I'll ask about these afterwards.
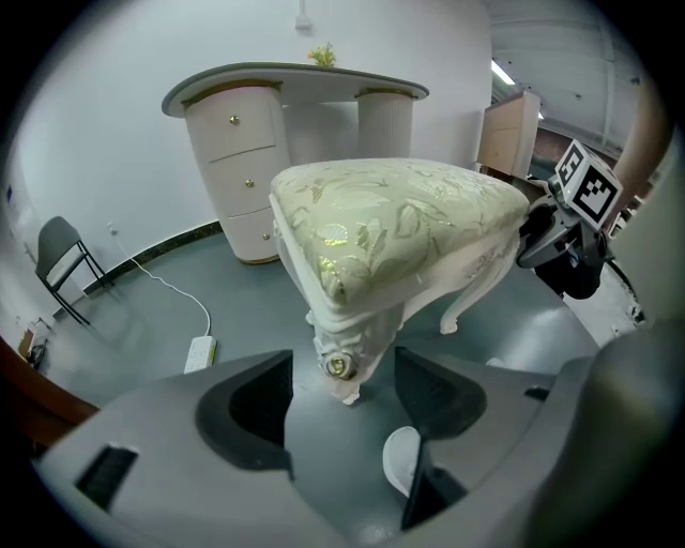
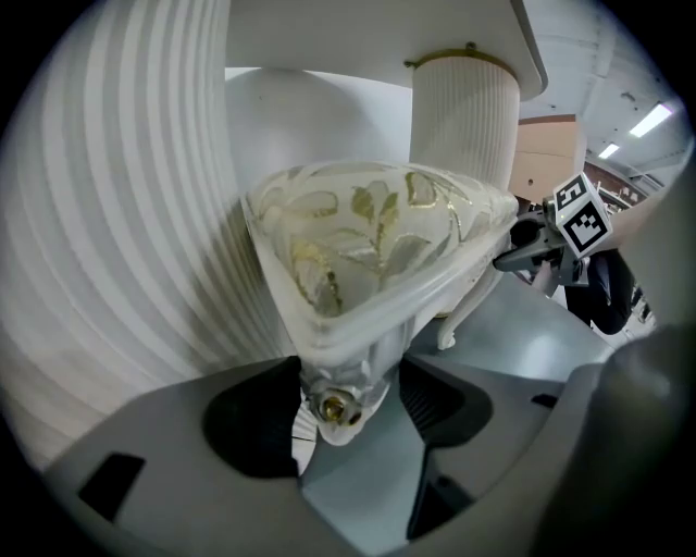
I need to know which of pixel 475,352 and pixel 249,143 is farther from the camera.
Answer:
Ranking pixel 475,352 and pixel 249,143 by depth, the farther comes out as pixel 475,352.
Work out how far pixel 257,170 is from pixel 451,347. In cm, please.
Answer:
The distance from pixel 257,170 to pixel 451,347 is 73.5 centimetres.
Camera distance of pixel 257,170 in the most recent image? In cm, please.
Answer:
The depth of pixel 257,170 in the most recent image is 36.3 centimetres.
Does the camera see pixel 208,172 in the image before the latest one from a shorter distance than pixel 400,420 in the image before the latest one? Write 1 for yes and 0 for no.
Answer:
0
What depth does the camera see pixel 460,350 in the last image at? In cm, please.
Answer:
Pixel 460,350 in the last image is at a depth of 40.3 centimetres.
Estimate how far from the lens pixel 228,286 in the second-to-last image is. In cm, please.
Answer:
From where the picture was taken, pixel 228,286 in the second-to-last image is about 63.2 centimetres away.
